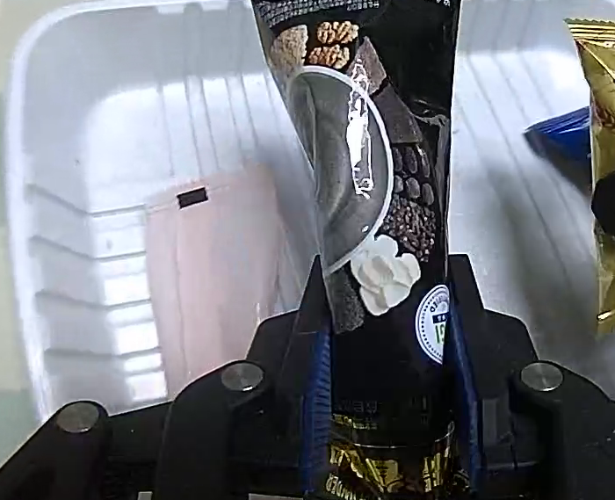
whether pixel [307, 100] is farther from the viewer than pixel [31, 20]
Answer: No.
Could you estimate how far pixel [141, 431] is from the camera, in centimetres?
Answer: Estimated at 8.2 cm.
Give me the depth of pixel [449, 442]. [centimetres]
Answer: It's roughly 10.2 cm from the lens.
